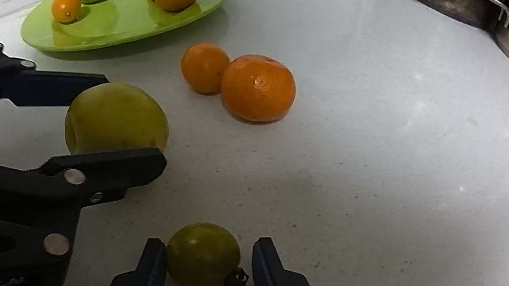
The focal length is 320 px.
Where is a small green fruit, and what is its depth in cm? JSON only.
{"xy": [201, 258], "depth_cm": 10.8}
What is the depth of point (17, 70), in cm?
12.5
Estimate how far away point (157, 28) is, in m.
0.25
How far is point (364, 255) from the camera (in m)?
0.13
